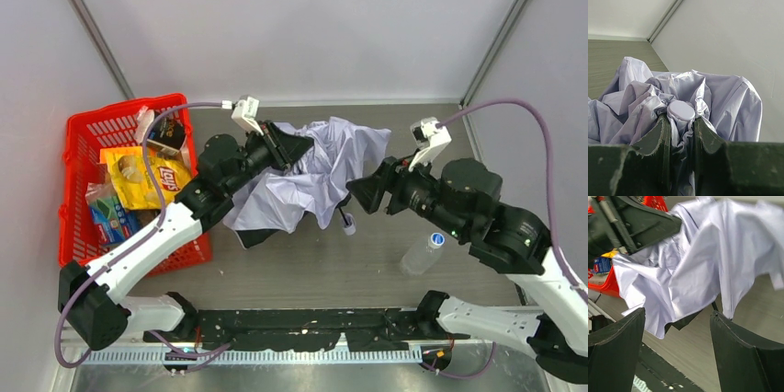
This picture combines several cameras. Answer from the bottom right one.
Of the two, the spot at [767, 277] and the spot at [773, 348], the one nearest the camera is the spot at [773, 348].
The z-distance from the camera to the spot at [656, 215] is 0.217 metres.
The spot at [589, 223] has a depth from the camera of 0.225 metres.
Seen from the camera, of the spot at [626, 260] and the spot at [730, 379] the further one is the spot at [626, 260].
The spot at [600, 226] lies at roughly 0.221 metres from the camera.
